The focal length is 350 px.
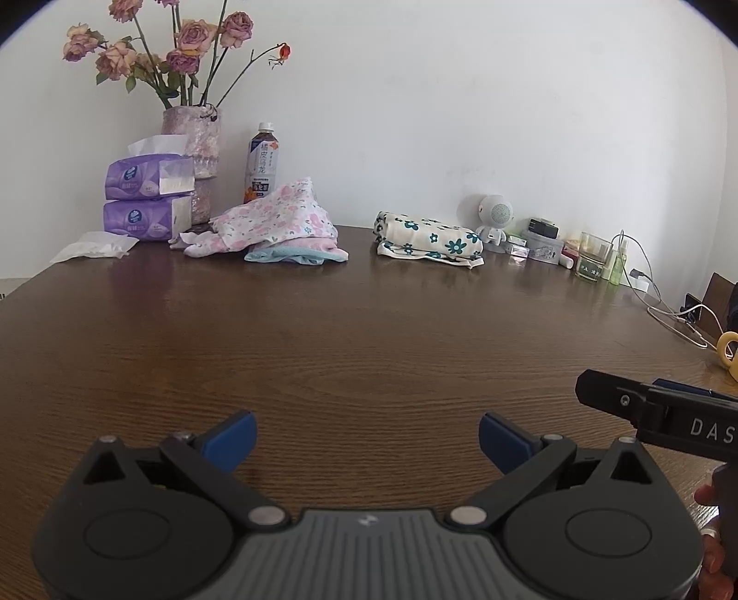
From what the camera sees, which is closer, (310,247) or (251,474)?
(251,474)

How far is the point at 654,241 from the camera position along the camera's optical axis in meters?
0.885

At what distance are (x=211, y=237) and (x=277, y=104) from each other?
0.386 metres

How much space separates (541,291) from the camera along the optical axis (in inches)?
20.44

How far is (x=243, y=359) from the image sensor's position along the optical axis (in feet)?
0.761

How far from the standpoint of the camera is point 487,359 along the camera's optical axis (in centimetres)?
28.3

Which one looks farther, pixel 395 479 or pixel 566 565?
pixel 395 479

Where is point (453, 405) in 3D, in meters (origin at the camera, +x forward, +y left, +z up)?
(0.221, -0.056, -0.047)

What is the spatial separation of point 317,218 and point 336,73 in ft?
1.338

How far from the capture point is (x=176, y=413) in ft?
0.567

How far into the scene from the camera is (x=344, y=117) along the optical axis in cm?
63.0

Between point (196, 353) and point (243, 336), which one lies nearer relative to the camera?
point (196, 353)

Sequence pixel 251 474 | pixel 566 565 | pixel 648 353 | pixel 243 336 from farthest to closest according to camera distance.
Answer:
pixel 648 353
pixel 243 336
pixel 251 474
pixel 566 565

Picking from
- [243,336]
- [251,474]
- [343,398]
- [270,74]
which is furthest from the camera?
[270,74]

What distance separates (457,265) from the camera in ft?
1.797

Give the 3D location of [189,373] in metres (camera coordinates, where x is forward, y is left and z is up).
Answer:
(0.206, 0.120, -0.026)

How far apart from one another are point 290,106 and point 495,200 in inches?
19.88

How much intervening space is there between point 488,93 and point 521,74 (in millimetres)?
124

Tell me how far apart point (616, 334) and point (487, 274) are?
0.235 meters

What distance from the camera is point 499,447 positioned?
0.115 metres

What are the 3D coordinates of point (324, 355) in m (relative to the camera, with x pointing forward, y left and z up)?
(0.254, 0.033, -0.015)

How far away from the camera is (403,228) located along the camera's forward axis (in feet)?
1.711

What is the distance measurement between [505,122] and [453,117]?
14.1 centimetres
